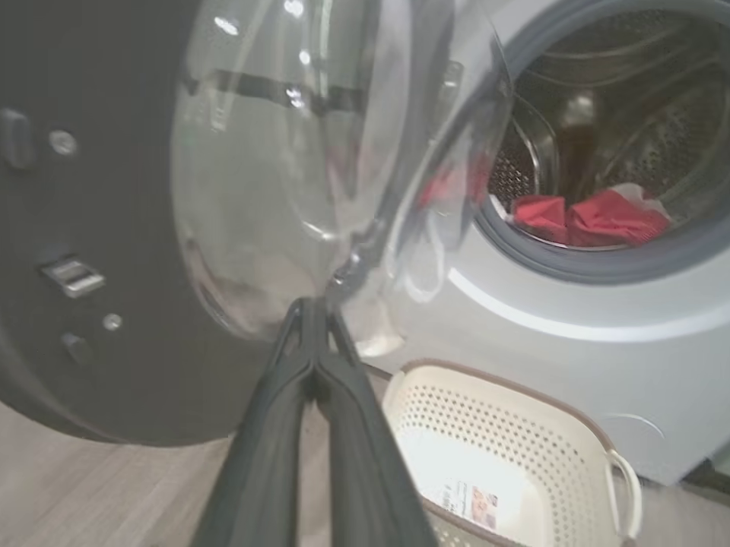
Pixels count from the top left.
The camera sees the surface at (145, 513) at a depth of 48.9 cm.
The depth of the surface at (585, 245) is 58.4 cm.
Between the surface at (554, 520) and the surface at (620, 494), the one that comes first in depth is the surface at (620, 494).
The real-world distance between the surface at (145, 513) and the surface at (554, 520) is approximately 60.7 cm.
